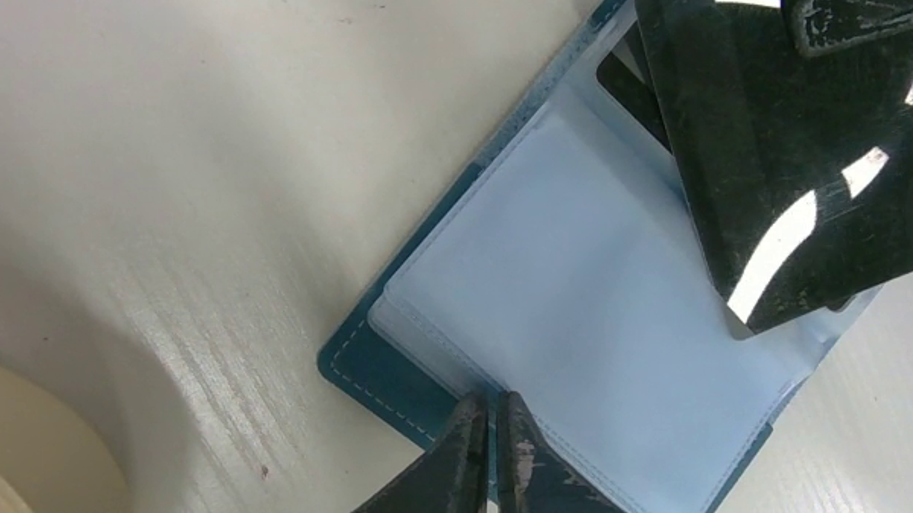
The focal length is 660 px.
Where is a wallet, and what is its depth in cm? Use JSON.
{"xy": [540, 297], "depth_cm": 15.1}
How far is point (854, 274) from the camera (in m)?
0.157
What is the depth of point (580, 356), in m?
0.155
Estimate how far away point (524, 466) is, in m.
0.099
